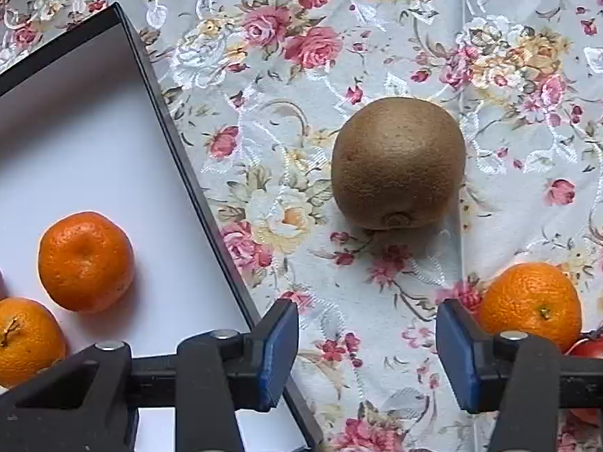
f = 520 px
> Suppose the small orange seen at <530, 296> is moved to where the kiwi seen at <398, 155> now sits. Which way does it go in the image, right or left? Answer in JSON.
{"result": "left"}
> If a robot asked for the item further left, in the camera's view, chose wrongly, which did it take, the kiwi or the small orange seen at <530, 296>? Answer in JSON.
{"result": "the small orange"}
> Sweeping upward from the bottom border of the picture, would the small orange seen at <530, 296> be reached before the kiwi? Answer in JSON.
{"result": "yes"}
